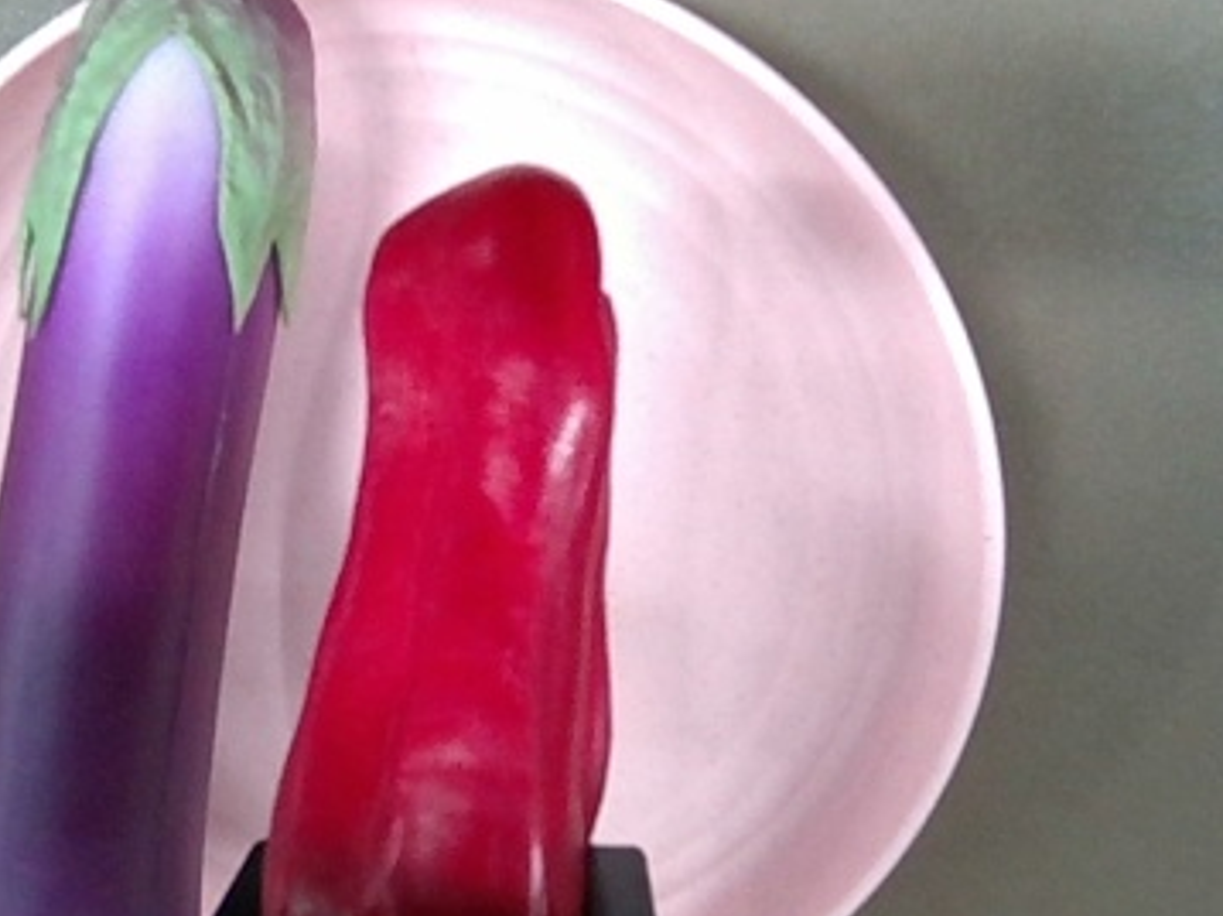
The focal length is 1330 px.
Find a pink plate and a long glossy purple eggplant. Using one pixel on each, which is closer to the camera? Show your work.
Pink plate: pixel (807, 473), depth ~ 22.6 cm
Long glossy purple eggplant: pixel (162, 217), depth ~ 17.7 cm
Depths: 17.7 < 22.6
Closer: long glossy purple eggplant
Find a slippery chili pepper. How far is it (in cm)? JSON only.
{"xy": [442, 777], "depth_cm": 12.6}
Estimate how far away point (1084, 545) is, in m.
0.232
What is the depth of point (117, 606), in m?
0.186
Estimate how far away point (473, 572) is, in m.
0.130
